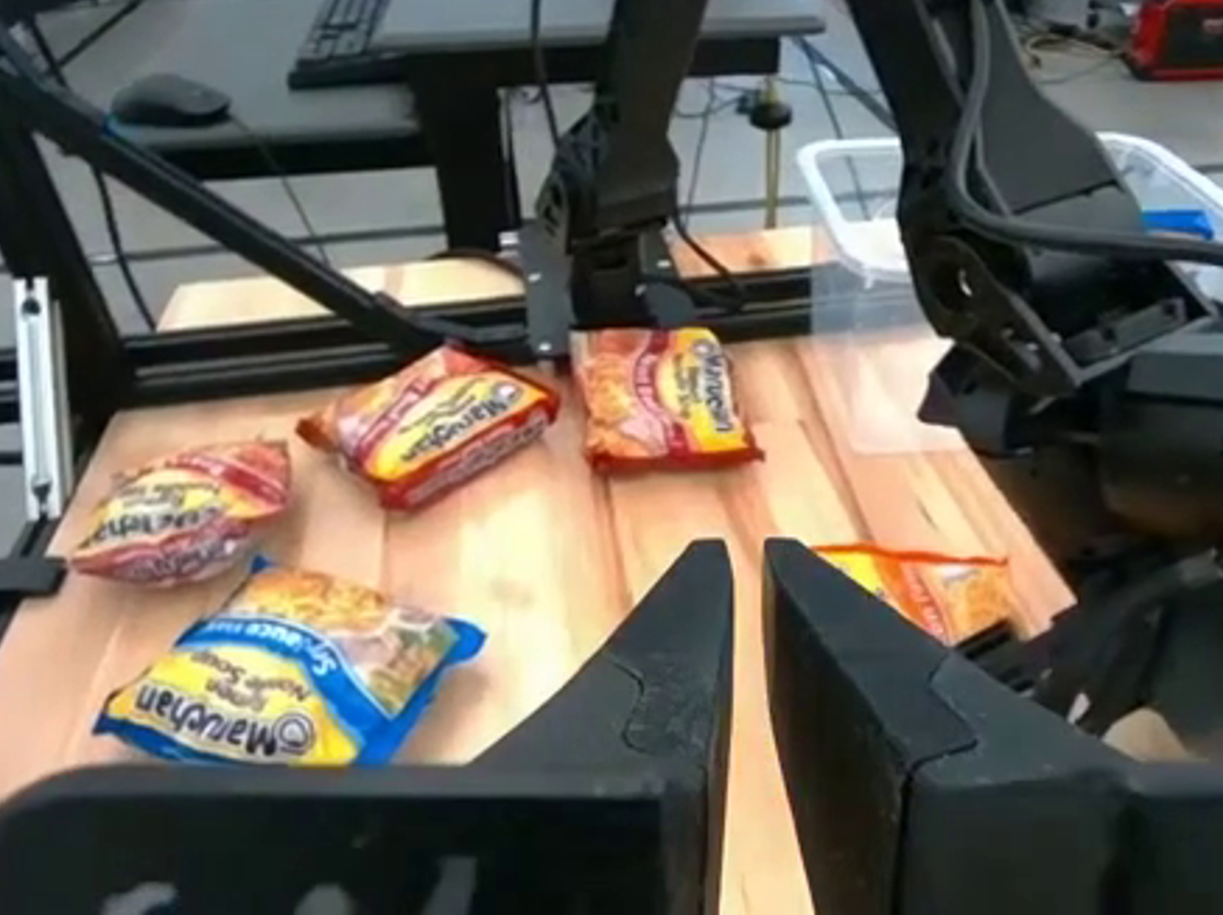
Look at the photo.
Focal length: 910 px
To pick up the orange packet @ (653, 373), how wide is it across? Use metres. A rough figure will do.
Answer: 0.10 m.
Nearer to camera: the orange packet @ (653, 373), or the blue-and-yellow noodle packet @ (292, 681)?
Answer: The blue-and-yellow noodle packet.
